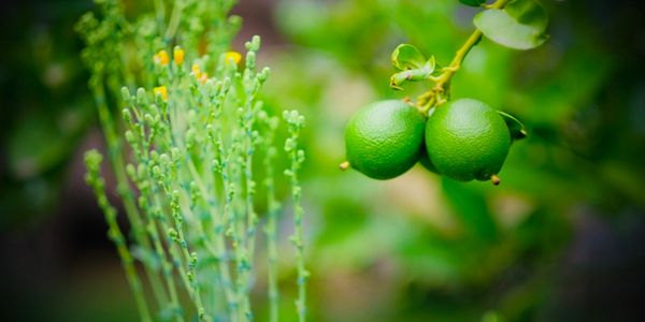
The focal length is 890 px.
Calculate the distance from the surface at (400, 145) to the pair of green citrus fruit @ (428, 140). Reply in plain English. Looks like 1.6 cm.
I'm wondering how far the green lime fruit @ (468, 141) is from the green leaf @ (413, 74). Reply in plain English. Somewhere around 4.7 cm.
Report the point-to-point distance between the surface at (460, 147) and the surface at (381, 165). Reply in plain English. Just about 4.9 cm.
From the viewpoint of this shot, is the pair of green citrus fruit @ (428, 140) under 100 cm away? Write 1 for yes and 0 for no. 1
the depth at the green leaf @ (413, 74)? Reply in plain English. Depth: 47.0 cm.
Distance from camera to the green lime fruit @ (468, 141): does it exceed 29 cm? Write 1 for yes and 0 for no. 1
